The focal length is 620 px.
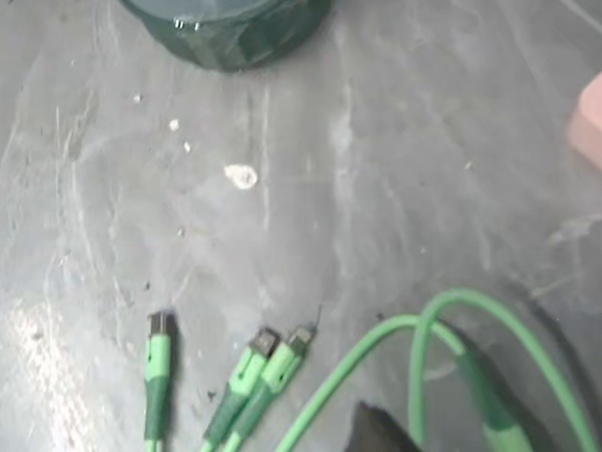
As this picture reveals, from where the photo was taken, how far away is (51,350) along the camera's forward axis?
0.240 meters

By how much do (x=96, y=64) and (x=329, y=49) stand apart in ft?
0.343

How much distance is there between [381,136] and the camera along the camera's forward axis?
247 millimetres

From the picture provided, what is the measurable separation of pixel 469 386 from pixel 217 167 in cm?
10.7

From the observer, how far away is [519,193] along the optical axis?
0.237m

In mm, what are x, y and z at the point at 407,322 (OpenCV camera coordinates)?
(31, 27, 230)

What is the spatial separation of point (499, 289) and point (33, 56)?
0.212m

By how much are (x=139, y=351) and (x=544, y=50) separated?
7.03 inches

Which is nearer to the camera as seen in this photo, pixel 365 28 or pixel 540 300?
pixel 540 300

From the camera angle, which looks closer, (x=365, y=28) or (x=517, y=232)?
(x=517, y=232)

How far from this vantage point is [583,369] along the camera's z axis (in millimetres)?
224

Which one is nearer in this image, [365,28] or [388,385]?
[388,385]

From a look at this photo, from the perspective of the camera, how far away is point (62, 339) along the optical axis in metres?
0.241

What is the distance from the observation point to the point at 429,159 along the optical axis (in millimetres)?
243

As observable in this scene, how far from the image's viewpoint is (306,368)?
0.757 feet

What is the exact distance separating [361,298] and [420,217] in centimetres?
3.3

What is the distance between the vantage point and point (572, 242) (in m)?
0.232

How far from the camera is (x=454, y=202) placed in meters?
0.239

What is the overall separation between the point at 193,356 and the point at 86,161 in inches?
3.46

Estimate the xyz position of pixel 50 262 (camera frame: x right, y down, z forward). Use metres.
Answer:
(-0.102, 0.015, 0.248)

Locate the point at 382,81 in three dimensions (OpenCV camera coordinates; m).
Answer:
(0.030, -0.053, 0.252)
